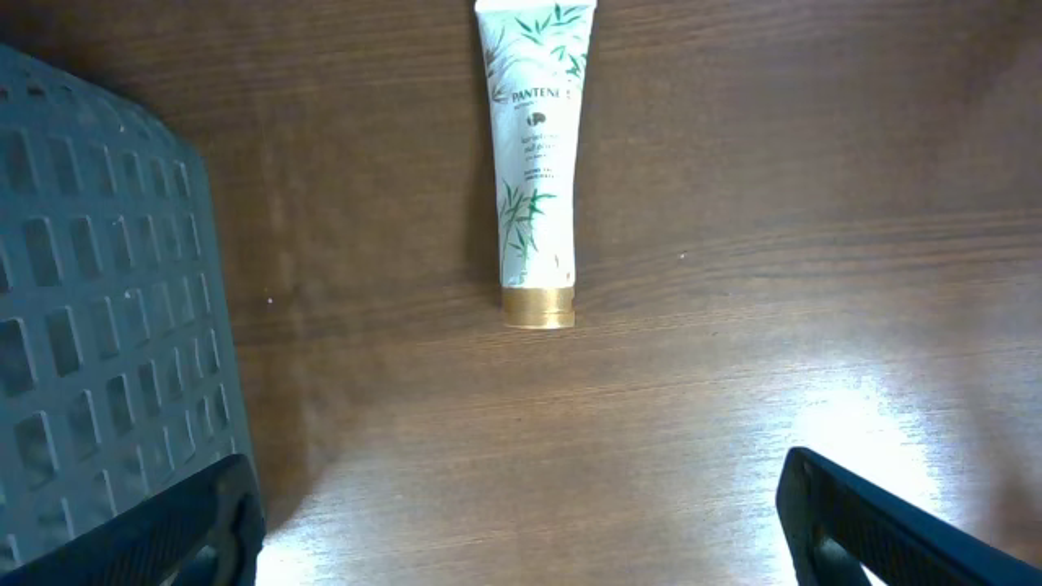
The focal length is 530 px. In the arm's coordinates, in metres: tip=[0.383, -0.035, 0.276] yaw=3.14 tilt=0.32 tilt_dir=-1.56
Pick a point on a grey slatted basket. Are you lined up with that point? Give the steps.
Grey slatted basket: pixel (121, 393)
Where the gripper would land: (522, 296)
Gap right in the picture ≈ -0.186 m
Gap up in the picture ≈ -0.034 m
Picture right, in the arm's axes = (cos(yaw), sin(yaw)) = (cos(3.14), sin(3.14)) = (-1.000, 0.002)
Picture up, in the arm's axes = (-sin(yaw), cos(yaw)) = (-0.002, -1.000)
Move = gap right × picture right + gap up × picture up = -0.186 × (-1.000, 0.002) + (-0.034) × (-0.002, -1.000) = (0.186, 0.034) m
Target = tip + move = (0.383, -0.035) + (0.186, 0.034) = (0.569, -0.001) m
Length of the move = √(0.186² + 0.034²) = 0.189 m
Lined up (within 0.02 m)? 0.189 ≥ 0.02, so no
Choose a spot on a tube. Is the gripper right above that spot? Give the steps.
Tube: pixel (533, 30)
Where the gripper would land: (522, 296)
Gap right in the picture ≈ 0.005 m
Gap up in the picture ≈ 0.166 m
Picture right, in the arm's axes = (cos(yaw), sin(yaw)) = (cos(3.14), sin(3.14)) = (-1.000, 0.002)
Picture up, in the arm's axes = (-sin(yaw), cos(yaw)) = (-0.002, -1.000)
Move = gap right × picture right + gap up × picture up = 0.005 × (-1.000, 0.002) + 0.166 × (-0.002, -1.000) = (-0.005, -0.166) m
Target = tip + move = (0.383, -0.035) + (-0.005, -0.166) = (0.378, -0.201) m
Length of the move = √((-0.005)² + (-0.166)²) = 0.166 m
Lined up (within 0.02 m)? 0.166 ≥ 0.02, so no
